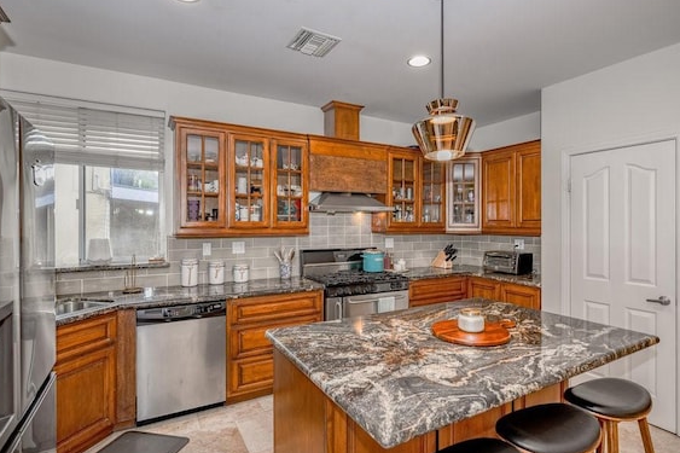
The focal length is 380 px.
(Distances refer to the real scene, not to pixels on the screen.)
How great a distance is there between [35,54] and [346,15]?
235 cm

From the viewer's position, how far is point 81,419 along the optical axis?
7.90 feet

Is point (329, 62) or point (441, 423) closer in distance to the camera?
point (441, 423)

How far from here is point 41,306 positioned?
154 cm

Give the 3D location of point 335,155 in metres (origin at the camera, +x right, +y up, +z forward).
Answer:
(-0.04, 0.71, 3.76)

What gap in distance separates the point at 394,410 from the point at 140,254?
2.89m

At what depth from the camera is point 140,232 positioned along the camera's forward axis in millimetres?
3290

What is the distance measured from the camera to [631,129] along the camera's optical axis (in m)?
2.77

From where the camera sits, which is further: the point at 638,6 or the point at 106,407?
the point at 106,407

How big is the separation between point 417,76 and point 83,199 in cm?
290

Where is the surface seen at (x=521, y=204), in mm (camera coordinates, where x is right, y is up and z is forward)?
(1848, 221, 3793)

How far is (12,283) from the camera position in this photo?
1.25 meters

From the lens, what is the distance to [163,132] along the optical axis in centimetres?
336

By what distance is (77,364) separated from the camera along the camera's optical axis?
236 cm

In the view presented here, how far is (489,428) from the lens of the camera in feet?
5.65

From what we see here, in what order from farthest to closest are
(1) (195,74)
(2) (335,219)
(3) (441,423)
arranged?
(2) (335,219) → (1) (195,74) → (3) (441,423)

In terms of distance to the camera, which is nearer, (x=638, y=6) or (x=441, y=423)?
(x=441, y=423)

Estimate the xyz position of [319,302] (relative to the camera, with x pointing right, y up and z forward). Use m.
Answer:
(-0.18, -0.67, 3.34)

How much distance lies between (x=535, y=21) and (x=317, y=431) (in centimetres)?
256

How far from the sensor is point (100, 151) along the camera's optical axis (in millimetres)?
3143

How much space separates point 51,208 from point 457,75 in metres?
2.92

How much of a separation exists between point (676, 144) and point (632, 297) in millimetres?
1137

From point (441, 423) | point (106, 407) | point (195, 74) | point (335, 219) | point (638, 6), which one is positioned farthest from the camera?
point (335, 219)
